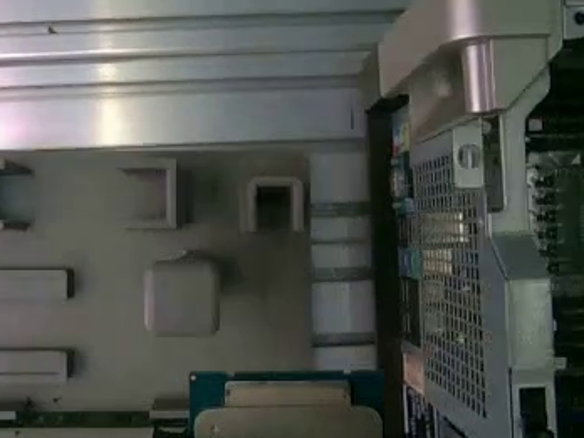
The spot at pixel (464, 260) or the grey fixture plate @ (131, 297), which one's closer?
The spot at pixel (464, 260).
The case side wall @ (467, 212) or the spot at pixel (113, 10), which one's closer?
The case side wall @ (467, 212).
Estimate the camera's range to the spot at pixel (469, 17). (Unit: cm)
Around 25.0 cm.
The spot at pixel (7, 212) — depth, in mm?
Around 388 mm.
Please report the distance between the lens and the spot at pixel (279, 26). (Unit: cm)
Around 41.1 cm.
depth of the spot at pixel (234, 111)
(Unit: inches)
Around 16.0 in.
